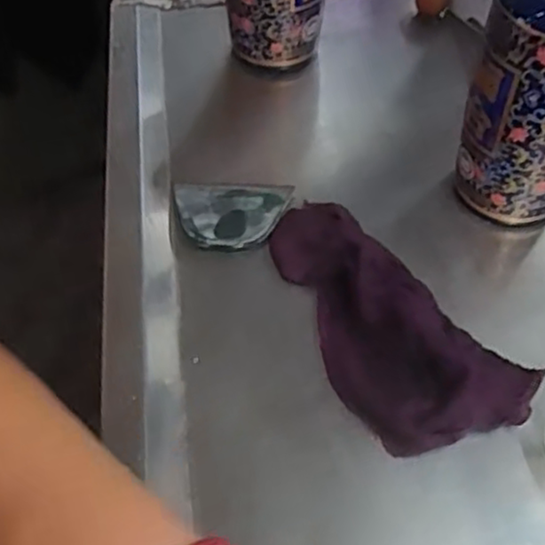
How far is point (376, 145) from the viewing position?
24.38 inches

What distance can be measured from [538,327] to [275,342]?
16.7 cm

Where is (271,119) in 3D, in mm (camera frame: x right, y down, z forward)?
(-1, -133, 599)

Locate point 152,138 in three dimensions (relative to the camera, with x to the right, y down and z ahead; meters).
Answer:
(-0.116, -0.130, 0.674)

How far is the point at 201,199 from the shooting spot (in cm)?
47.7

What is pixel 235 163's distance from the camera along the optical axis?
61.0cm

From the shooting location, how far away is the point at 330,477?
36.8cm

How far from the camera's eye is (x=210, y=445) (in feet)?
1.258

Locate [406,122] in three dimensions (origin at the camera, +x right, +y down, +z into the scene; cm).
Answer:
(12.0, -13.5, 61.6)

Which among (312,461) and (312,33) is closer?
(312,461)

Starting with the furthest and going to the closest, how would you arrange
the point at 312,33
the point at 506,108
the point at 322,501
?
the point at 312,33
the point at 506,108
the point at 322,501

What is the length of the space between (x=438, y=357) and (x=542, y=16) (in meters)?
0.198

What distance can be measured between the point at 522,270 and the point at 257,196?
18.6 cm

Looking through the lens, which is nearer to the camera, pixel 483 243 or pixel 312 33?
pixel 483 243

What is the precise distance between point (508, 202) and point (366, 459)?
0.195 metres

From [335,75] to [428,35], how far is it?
0.105 meters

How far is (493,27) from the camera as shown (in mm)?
404

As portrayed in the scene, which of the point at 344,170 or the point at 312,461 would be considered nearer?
the point at 312,461

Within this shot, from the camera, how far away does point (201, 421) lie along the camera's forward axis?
0.392 meters

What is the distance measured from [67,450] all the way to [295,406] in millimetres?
147

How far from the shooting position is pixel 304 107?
59.5cm

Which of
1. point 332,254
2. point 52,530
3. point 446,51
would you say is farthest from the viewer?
point 446,51

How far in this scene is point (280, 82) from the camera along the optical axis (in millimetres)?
584
